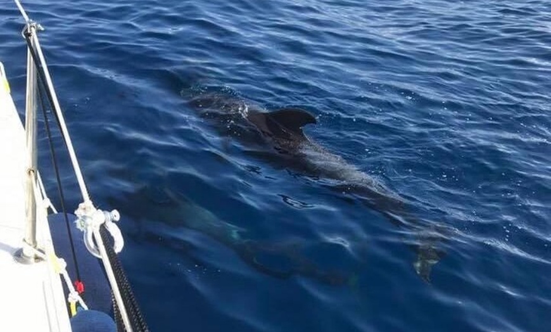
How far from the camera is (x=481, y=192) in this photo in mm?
9070

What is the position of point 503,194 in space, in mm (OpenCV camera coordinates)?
(2887, 365, 9047)

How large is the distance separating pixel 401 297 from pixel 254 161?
315cm

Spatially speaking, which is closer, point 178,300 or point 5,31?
point 178,300

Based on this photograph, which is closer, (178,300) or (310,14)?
(178,300)

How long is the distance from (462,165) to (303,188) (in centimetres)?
231

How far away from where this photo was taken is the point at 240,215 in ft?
26.6

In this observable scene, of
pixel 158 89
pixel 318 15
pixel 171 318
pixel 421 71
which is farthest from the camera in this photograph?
pixel 318 15

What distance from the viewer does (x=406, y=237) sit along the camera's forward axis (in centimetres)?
802

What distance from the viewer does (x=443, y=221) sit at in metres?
8.32

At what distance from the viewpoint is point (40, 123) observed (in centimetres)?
955

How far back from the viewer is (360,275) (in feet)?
23.9

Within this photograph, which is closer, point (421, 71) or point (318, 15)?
point (421, 71)

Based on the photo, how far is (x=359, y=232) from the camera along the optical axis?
8070 millimetres

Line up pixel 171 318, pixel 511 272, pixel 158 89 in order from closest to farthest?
1. pixel 171 318
2. pixel 511 272
3. pixel 158 89

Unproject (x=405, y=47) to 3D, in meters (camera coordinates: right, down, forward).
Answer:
(2.64, -2.41, 14.53)

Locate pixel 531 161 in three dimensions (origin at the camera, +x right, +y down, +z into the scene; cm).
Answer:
(354, -6, 987)

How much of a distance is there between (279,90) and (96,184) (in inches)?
174

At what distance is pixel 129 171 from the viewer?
8.61 metres

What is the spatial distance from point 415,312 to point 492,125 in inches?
199

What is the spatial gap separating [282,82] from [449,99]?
2799 mm

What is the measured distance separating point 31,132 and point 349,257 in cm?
430

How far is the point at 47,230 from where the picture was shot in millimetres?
4566
